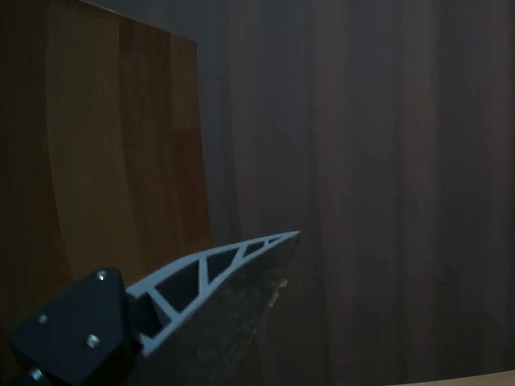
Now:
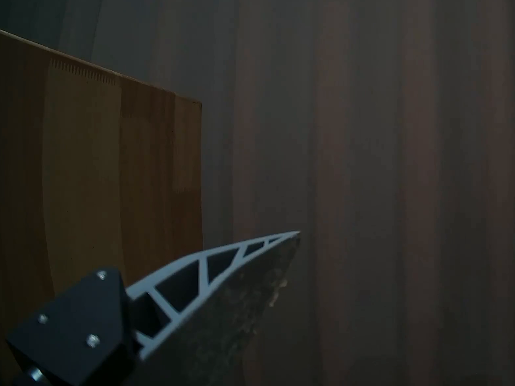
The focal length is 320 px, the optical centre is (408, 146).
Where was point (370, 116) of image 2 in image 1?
[367, 61]
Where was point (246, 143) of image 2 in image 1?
[243, 91]
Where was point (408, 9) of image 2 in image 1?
out of view
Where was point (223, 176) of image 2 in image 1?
[222, 125]
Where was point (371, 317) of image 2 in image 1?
[372, 256]
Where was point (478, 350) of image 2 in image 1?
[474, 288]
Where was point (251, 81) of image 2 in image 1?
[245, 28]
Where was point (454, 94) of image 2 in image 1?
[453, 38]
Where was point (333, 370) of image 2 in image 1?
[337, 308]
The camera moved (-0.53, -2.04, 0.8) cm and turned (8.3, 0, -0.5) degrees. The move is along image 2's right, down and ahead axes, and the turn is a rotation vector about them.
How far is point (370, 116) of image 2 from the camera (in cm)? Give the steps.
In image 1: (367, 61)
Lens distortion: small
Without the rotation = (367, 61) rotated by (-8.3, 0, 0.5) degrees = (369, 109)
Parallax in y = 109 − 116 = -7 px, too small to triangulate
Estimated depth ≈ 84.6 cm
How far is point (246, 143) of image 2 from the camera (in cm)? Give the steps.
In image 1: (243, 91)
Lens distortion: small
Without the rotation = (243, 91) rotated by (-8.3, 0, 0.5) degrees = (246, 136)
Parallax in y = 136 − 143 = -7 px, too small to triangulate
Estimated depth ≈ 82.7 cm
